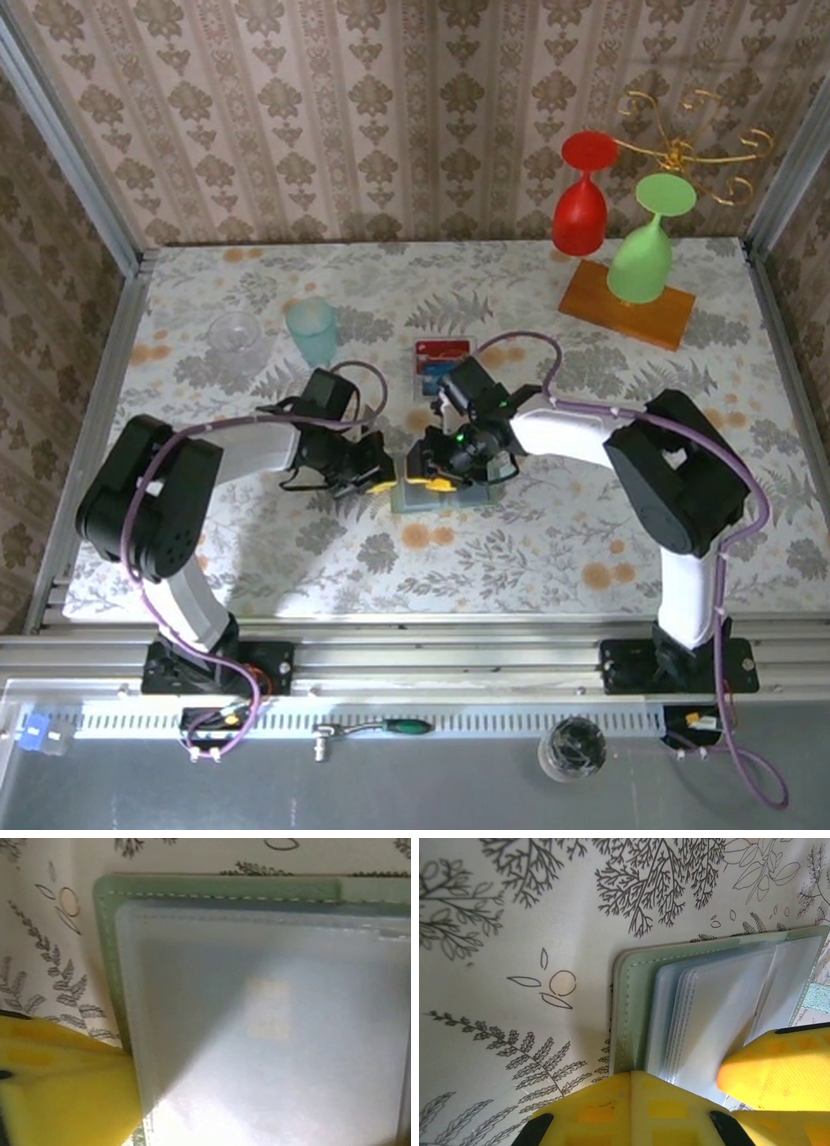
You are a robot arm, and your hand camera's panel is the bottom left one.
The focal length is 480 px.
Operator: Which object lies further away from the lens, point (x=364, y=1094) or point (x=138, y=1046)?
Options: point (x=138, y=1046) | point (x=364, y=1094)
Robot: point (x=138, y=1046)
Operator: Point (x=3, y=1065) — depth?
Options: 9.3cm | 14.2cm
Robot: 9.3cm
Operator: Give me the range from the camera to point (x=122, y=1022).
Options: 12.3cm | 7.6cm
Robot: 12.3cm
Operator: From the camera's viewpoint, is point (x=370, y=1046) closer in than point (x=125, y=1126)?
Options: No | Yes
Robot: Yes
Operator: Need depth of point (x=378, y=1017) from the camera.
Options: 7.3cm | 14.7cm
Robot: 7.3cm
Operator: I'm wondering how far point (x=370, y=1046) is from point (x=3, y=1065).
Options: 6.9cm | 1.5cm | 3.3cm
Robot: 6.9cm
Operator: Between point (x=378, y=1017) and point (x=122, y=1022), what's the distance?
Options: 3.3cm | 7.0cm
Robot: 7.0cm
